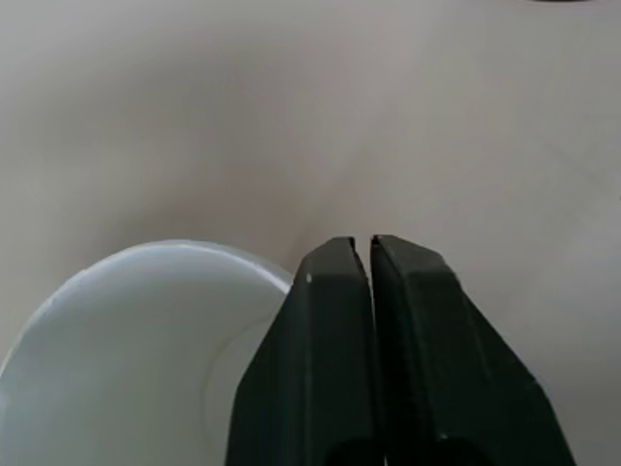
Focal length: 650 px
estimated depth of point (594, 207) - 179 mm
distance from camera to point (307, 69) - 203 mm
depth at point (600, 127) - 181 mm
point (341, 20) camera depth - 202 mm
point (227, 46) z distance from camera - 210 mm
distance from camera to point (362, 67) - 199 mm
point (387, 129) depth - 195 mm
